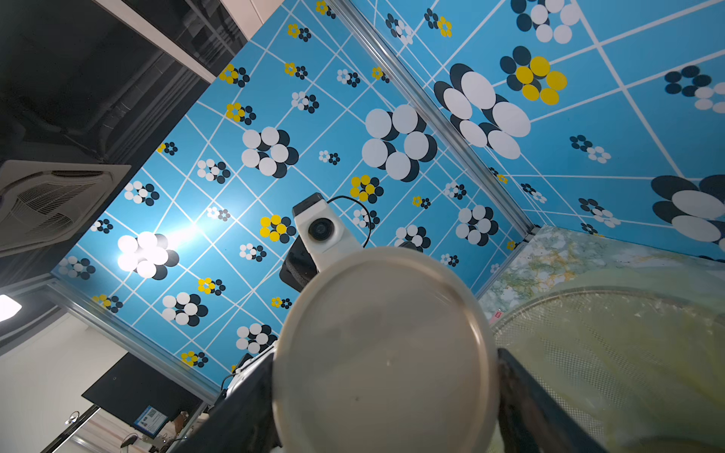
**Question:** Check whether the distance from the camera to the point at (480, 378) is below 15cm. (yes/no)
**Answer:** Yes.

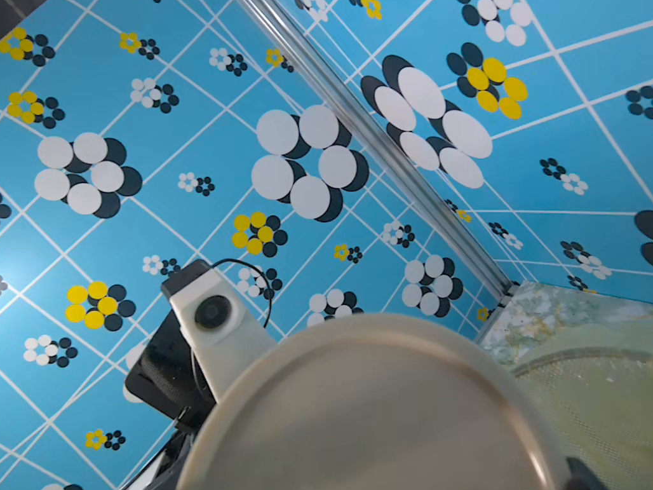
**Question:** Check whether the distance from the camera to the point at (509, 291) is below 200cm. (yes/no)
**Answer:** Yes.

